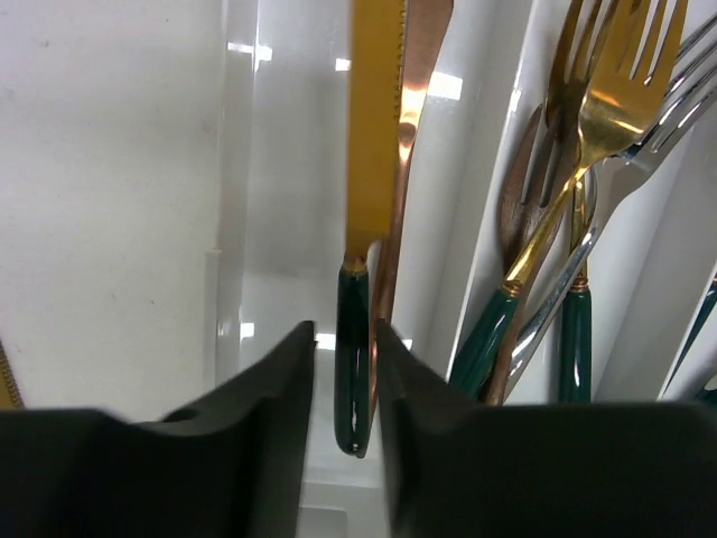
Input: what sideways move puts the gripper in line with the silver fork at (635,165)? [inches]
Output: Around 4.1 in right.
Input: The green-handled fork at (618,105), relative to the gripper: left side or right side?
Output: Hmm, right.
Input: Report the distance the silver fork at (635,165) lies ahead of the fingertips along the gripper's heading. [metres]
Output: 0.049 m more.
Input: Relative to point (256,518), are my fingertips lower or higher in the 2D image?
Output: In the 2D image, the fingertips appear higher than point (256,518).
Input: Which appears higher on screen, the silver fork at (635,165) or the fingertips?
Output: In the camera image, the silver fork at (635,165) appears higher than the fingertips.
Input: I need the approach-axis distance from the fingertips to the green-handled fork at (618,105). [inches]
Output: 1.6 in more.
